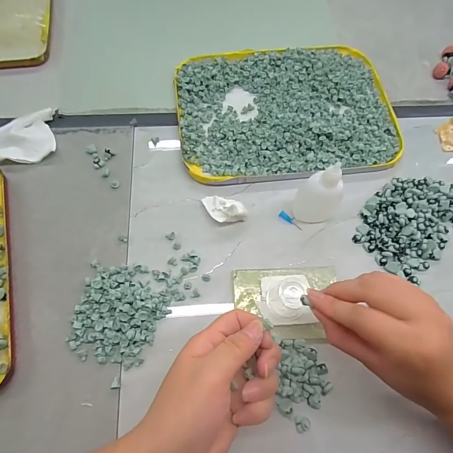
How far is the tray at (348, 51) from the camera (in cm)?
39.7
